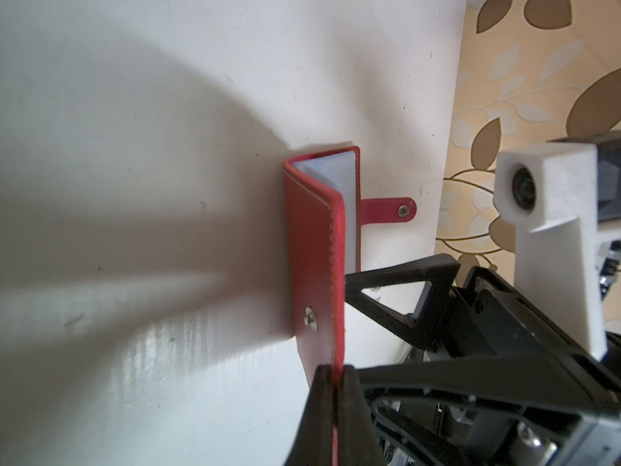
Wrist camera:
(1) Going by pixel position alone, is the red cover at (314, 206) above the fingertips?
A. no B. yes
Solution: B. yes
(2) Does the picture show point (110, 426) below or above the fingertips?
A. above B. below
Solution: B. below
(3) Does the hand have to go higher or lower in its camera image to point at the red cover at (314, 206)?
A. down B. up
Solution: B. up
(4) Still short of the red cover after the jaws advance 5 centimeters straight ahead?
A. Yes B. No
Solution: B. No
